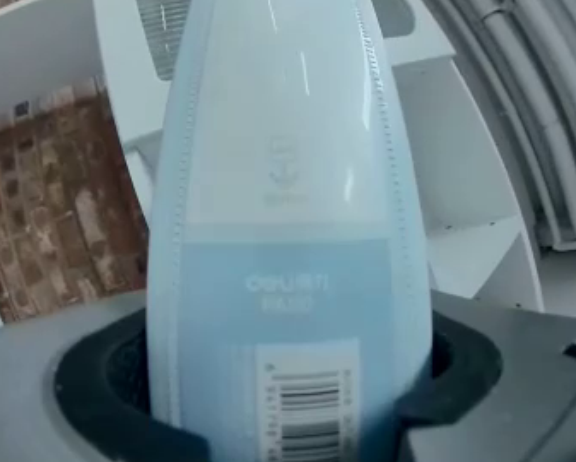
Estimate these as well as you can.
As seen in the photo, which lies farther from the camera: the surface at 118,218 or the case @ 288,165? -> The surface at 118,218
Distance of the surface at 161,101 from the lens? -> 234 mm
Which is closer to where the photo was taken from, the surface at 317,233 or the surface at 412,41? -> The surface at 317,233
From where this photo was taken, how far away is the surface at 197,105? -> 76 mm
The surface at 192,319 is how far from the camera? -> 76 mm
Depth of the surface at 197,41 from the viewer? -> 76 mm
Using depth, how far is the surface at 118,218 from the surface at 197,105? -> 538 mm
